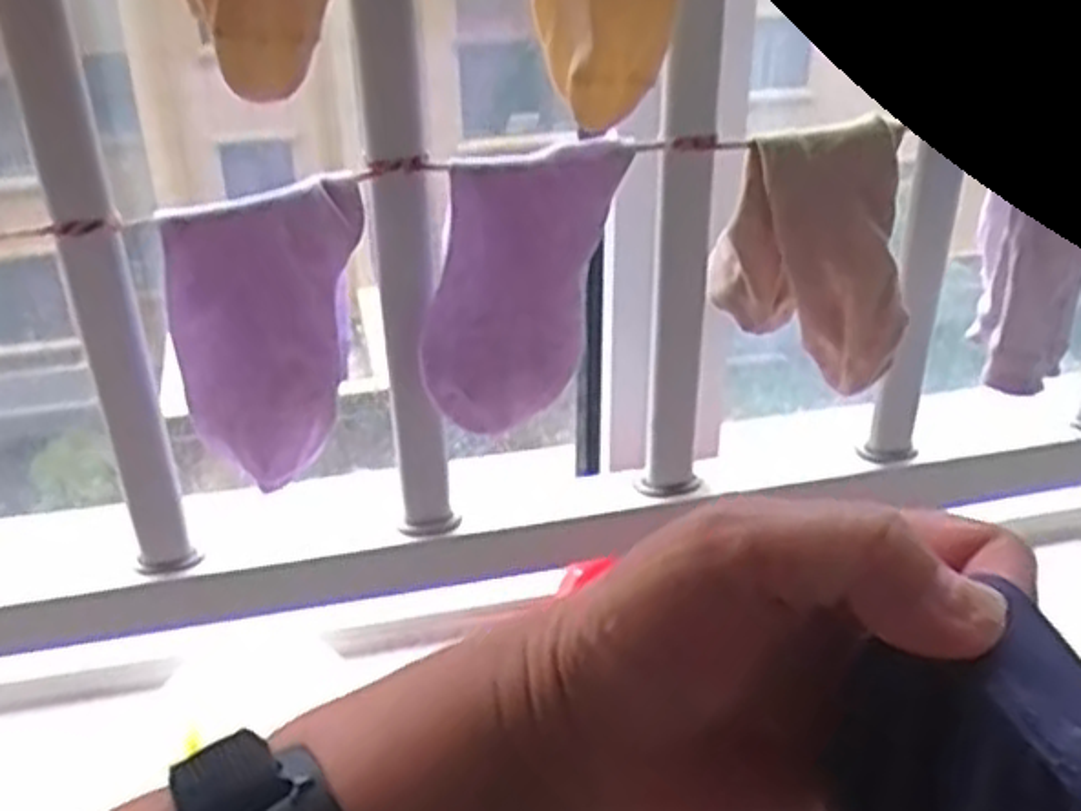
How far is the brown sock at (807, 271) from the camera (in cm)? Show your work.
Edge pixels: (843, 123), (843, 396)
True span ≈ 12.4 cm
Span in the image = 396 - 123 = 273 px
Focal length ≈ 1110 px
Depth = focal length · true span / span in the image = 1110 · 12.4 / 273 = 50.4 cm
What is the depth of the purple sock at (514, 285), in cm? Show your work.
Edge pixels: (556, 145), (479, 434)
True span ≈ 12.8 cm
Span in the image = √((556 - 479)² + (434 - 145)²) = 299 px
Depth = focal length · true span / span in the image = 1110 · 12.8 / 299 = 47.5 cm
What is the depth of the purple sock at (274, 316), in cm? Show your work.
Edge pixels: (260, 194), (282, 486)
True span ≈ 12.2 cm
Span in the image = √((282 - 260)² + (486 - 194)²) = 293 px
Depth = focal length · true span / span in the image = 1110 · 12.2 / 293 = 46.2 cm
